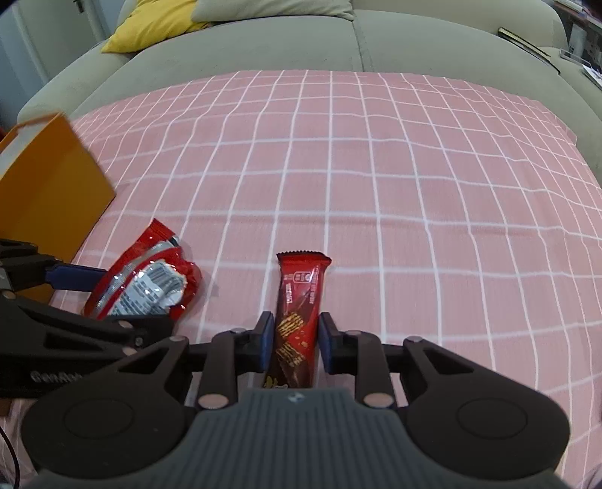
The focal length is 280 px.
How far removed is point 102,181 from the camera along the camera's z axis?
8.78 inches

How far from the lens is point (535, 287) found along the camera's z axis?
5.94 inches

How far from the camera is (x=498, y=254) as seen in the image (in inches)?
6.65

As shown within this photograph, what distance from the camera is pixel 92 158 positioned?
20.3cm

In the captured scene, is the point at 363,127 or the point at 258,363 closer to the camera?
the point at 258,363

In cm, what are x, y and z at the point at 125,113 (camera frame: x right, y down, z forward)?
(-27.7, -22.7, 35.2)

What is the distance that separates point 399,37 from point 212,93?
41.8cm

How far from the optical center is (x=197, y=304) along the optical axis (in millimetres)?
174

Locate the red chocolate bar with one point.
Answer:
(297, 301)

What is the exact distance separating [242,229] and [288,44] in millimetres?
446

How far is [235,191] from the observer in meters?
0.223

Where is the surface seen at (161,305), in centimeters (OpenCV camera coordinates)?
(-8.0, 3.1, 15.1)

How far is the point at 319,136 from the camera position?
0.251m

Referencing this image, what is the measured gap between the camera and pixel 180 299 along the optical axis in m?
0.156

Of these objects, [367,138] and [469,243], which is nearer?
[469,243]

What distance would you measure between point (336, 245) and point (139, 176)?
0.698 ft

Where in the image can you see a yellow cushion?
(150,22)

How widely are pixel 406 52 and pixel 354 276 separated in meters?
0.467

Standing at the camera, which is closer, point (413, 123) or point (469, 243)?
point (469, 243)
